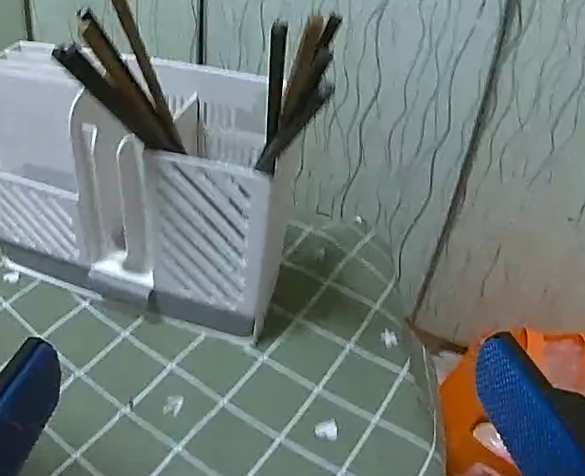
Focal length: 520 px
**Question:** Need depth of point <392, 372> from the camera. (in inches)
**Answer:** 15.3 in

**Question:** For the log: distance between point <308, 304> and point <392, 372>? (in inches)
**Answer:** 3.7 in

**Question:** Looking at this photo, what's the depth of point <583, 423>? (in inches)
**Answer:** 3.1 in

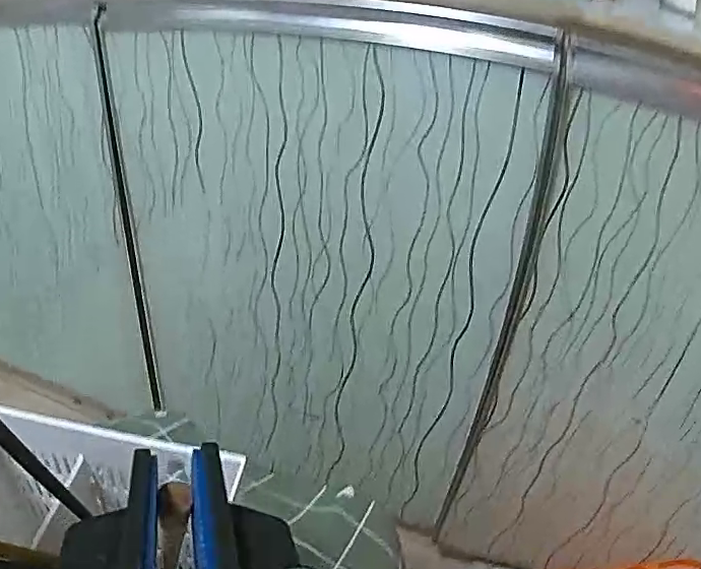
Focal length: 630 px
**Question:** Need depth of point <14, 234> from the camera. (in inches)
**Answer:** 31.4 in

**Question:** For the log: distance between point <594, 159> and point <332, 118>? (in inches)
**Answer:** 9.4 in

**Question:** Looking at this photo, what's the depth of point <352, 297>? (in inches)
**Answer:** 26.4 in

